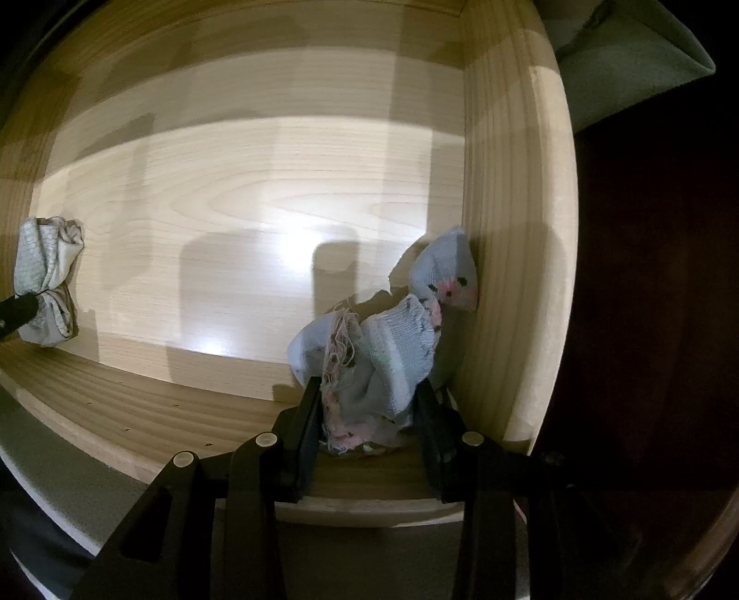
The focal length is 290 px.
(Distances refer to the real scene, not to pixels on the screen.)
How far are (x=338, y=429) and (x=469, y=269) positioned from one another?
0.075 m

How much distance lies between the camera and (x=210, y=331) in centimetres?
12.2

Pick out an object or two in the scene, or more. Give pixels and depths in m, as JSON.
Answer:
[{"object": "light blue sock", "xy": [393, 342], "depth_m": 0.090}, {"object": "side wall", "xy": [513, 231], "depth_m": 0.076}]

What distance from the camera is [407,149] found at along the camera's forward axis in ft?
0.358

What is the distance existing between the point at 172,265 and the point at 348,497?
12.7 centimetres

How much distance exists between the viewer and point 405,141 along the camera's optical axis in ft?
0.355

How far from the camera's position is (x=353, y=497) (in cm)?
7.9

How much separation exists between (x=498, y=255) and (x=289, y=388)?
10.7 cm

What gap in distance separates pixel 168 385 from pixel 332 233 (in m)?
0.120

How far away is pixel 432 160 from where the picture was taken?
111 millimetres

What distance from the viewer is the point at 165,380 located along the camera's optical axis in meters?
0.127

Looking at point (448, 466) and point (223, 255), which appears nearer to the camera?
point (448, 466)

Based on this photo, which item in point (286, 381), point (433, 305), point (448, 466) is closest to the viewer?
point (448, 466)

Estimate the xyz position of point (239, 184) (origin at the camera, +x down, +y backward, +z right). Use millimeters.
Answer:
(-58, -108, -56)

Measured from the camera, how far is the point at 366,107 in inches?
4.07

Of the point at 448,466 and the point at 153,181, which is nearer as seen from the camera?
the point at 448,466

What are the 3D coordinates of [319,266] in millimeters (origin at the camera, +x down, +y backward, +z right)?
(-20, -118, -20)

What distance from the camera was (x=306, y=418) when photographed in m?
0.082
